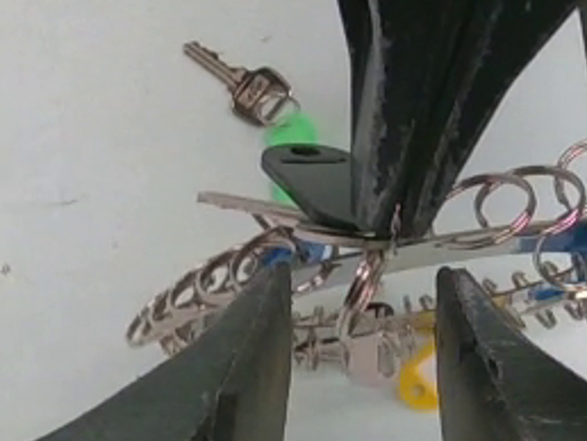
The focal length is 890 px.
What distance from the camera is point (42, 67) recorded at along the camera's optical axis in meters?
0.400

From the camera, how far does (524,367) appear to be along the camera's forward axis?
0.097 m

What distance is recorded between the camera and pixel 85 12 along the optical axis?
0.403m

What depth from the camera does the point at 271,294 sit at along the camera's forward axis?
13.0 cm

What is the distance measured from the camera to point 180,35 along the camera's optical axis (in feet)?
1.290

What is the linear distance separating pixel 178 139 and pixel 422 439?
0.519ft

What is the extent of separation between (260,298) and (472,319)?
0.030 metres

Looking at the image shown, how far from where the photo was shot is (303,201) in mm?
172

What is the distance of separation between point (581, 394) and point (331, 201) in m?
0.085

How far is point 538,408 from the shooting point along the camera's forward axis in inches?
3.33

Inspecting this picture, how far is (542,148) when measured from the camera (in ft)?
1.170

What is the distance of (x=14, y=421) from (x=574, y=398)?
312 millimetres

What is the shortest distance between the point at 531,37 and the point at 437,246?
7.4cm

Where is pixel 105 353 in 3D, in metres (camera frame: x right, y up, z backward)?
(-0.073, -0.052, -0.363)

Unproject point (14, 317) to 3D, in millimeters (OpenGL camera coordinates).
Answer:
(-112, -39, -373)

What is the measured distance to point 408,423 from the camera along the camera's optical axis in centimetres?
33.7

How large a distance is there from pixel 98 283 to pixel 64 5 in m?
0.129

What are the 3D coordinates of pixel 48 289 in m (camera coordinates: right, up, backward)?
(-0.099, -0.028, -0.373)
